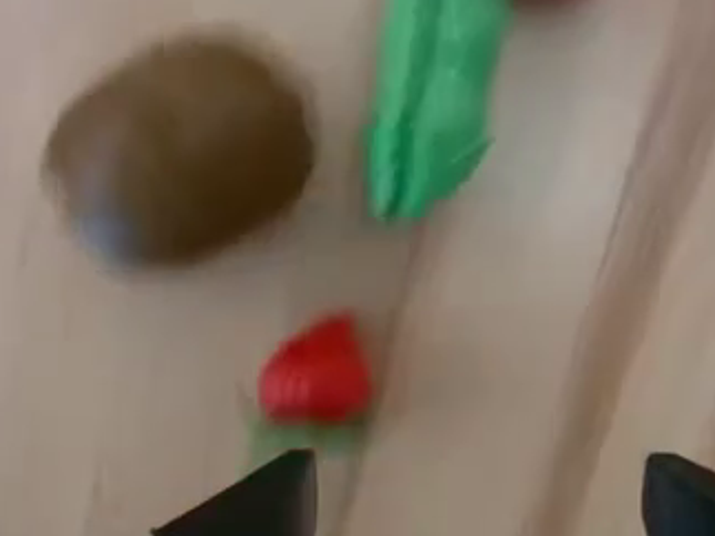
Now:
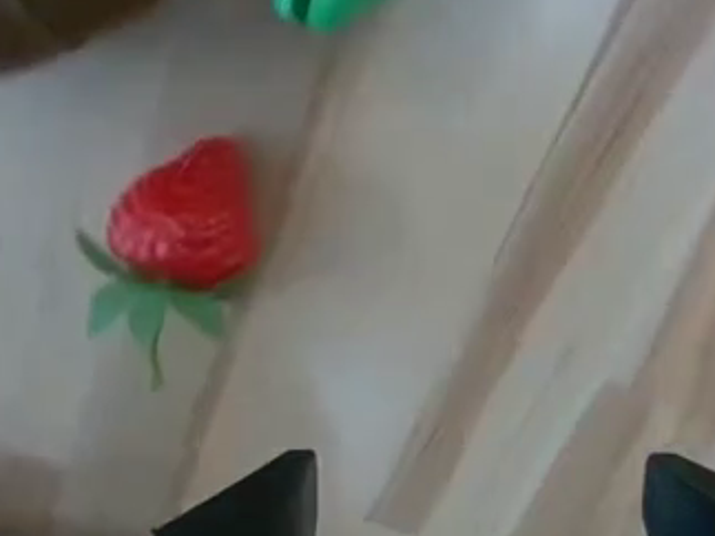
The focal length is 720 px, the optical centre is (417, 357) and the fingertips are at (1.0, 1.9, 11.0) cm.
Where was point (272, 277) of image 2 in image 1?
[383, 421]
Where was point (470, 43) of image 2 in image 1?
[519, 222]
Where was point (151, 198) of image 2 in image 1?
[290, 357]
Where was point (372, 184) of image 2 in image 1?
[457, 337]
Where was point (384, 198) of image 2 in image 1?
[467, 347]
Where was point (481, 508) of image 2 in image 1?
out of view
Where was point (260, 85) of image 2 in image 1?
[364, 272]
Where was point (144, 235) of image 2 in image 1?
[287, 383]
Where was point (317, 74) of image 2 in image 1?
[407, 259]
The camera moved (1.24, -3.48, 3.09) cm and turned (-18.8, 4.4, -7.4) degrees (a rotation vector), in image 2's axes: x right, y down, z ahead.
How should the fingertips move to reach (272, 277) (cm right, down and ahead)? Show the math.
Match in image 1: (383, 421)
Lens distortion: small
Without the rotation = (383, 421) rotated by (18.8, -4.4, 7.4) degrees = (333, 172)
Disparity in y = 172 − 277 = -105 px
Pixels from centre = 172 − 357 = -185 px
Depth = (focal length × move down − pixels from centre × move ahead) / disparity = (720 × (-3.48) − (-185) × 3.09) / (-105) = (-2505.6 − (-571.65)) / (-105) = -1933.95 / (-105) = 18.4 cm
Right of the camera = (x − centre x) × depth / focal length = (272 − 417) × 18.4 / 720 = -3.7 cm
Down from the camera = (y − centre y) × depth / focal length = (277 − 357) × 18.4 / 720 = -2.0 cm
Offset = (right, down, depth) − fingertips = (-3.7, -2.0, 18.4) − (1.0, 1.9, 11.0) = (-4.7, -3.9, 7.4) cm
Between the fingers? no
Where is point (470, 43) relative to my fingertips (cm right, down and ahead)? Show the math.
Match in image 1: (519, 222)
Lens distortion: small
Without the rotation = (519, 222) rotated by (18.8, -4.4, 7.4) degrees = (507, -32)
Disparity in y = -32 − 43 = -75 px
Pixels from centre = -32 − 357 = -389 px
Depth = (focal length × move down − pixels from centre × move ahead) / disparity = (720 × (-3.48) − (-389) × 3.09) / (-75) = (-2505.6 − (-1202.01)) / (-75) = -1303.59 / (-75) = 17.4 cm
Right of the camera = (x − centre x) × depth / focal length = (470 − 417) × 17.4 / 720 = 1.3 cm
Down from the camera = (y − centre y) × depth / focal length = (43 − 357) × 17.4 / 720 = -7.6 cm
Offset = (right, down, depth) − fingertips = (1.3, -7.6, 17.4) − (1.0, 1.9, 11.0) = (0.3, -9.5, 6.4) cm
Between the fingers? no
